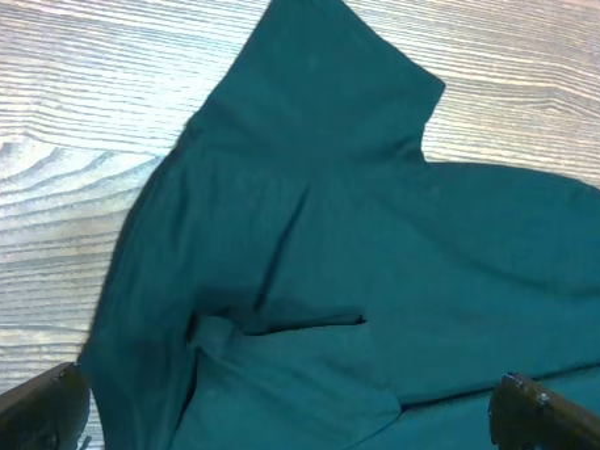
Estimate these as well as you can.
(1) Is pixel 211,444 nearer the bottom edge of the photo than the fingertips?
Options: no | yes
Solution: yes
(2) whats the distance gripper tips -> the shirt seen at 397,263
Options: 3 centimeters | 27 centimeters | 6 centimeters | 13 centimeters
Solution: 27 centimeters
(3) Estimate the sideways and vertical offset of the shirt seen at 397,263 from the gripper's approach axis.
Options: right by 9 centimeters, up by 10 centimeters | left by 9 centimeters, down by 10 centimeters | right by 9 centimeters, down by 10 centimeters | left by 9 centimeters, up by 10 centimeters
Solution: right by 9 centimeters, down by 10 centimeters
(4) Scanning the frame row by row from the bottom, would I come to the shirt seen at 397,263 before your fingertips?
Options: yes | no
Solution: no
